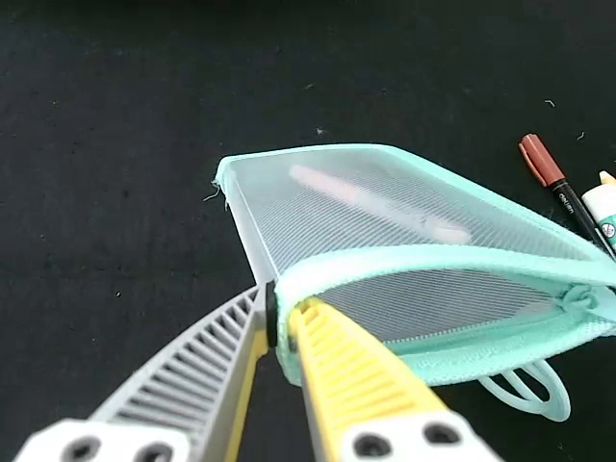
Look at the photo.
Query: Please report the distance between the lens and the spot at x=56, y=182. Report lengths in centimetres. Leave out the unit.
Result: 30.4
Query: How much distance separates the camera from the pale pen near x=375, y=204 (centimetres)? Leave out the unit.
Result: 20.4
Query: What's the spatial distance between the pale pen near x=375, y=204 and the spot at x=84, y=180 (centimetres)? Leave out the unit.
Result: 21.1
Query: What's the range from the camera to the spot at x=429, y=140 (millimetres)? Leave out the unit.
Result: 317
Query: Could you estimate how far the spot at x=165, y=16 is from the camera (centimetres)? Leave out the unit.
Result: 35.7
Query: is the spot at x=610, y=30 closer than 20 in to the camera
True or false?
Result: True
